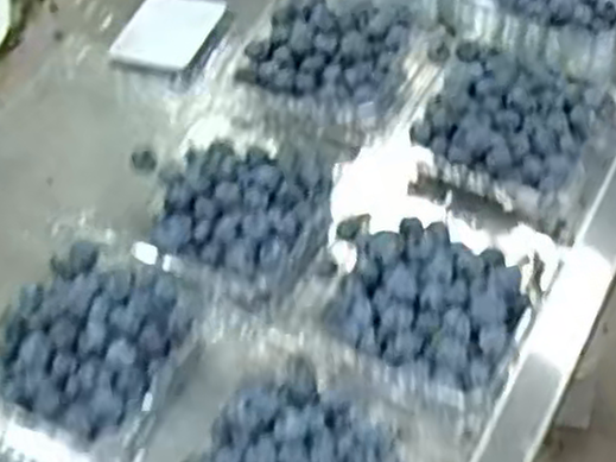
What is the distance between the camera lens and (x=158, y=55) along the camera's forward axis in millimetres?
659

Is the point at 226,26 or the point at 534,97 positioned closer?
the point at 534,97

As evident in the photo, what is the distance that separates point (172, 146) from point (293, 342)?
0.158 metres

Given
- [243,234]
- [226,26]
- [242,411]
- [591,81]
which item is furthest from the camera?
[226,26]

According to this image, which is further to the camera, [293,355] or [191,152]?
[191,152]

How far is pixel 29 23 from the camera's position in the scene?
2.334 feet

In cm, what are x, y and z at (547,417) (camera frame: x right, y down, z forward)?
(12.1, 9.4, 47.3)

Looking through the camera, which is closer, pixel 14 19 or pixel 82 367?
pixel 82 367

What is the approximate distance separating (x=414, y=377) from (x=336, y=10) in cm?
27.8

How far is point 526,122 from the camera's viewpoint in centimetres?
58.3

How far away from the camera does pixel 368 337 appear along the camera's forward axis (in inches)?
19.77

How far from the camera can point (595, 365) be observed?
1.351 m

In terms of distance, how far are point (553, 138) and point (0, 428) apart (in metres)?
0.357

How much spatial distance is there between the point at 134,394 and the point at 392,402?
0.134 metres

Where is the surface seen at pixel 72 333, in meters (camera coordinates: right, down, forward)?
(-0.124, 0.054, 0.507)

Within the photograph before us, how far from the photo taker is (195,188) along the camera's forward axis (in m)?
0.561

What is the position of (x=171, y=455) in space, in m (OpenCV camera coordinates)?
(-0.070, 0.116, 0.493)

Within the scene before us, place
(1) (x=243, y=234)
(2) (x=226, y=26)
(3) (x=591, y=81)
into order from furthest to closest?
(2) (x=226, y=26) → (3) (x=591, y=81) → (1) (x=243, y=234)

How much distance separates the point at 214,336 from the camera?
52.1 centimetres

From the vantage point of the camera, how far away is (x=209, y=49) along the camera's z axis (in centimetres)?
65.2

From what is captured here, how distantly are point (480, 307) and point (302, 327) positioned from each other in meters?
0.097

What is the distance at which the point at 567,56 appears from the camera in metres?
0.608

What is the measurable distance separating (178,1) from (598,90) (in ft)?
1.003
